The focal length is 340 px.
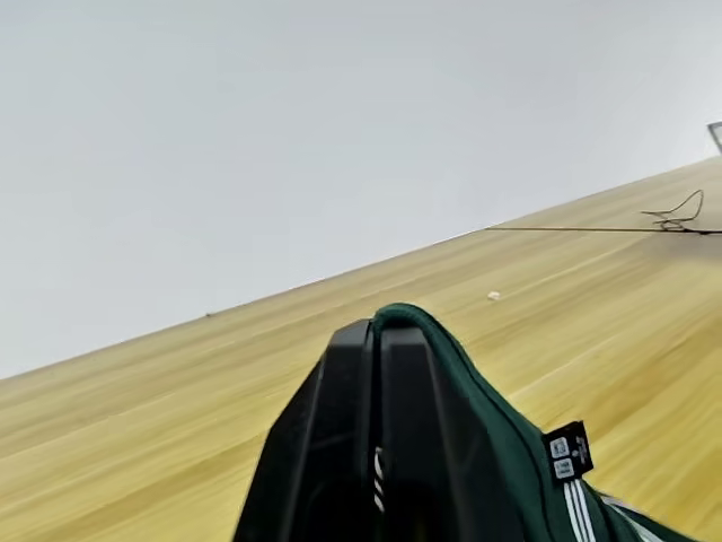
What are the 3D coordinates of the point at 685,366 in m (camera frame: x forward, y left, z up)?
(0.327, -0.308, -0.071)

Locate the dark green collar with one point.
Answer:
(514, 453)

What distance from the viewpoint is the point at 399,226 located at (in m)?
0.887

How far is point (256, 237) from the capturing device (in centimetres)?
76.1

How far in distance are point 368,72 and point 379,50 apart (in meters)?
0.052

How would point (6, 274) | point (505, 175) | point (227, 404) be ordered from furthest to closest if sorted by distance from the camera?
point (505, 175), point (6, 274), point (227, 404)

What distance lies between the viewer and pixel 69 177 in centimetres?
60.6

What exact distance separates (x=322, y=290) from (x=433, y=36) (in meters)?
0.625

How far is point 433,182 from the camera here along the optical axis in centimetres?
87.1

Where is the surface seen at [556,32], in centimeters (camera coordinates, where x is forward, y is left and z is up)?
(85.1, -47.7, 65.3)

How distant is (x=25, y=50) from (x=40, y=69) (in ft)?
0.109

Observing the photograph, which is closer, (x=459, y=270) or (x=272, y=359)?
(x=272, y=359)

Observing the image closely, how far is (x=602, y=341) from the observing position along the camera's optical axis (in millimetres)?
386

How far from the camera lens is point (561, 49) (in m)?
0.868

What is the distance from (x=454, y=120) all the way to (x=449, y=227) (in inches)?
10.46

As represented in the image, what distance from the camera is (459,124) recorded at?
847mm

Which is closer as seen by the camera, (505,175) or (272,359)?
(272,359)

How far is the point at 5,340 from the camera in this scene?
619 millimetres
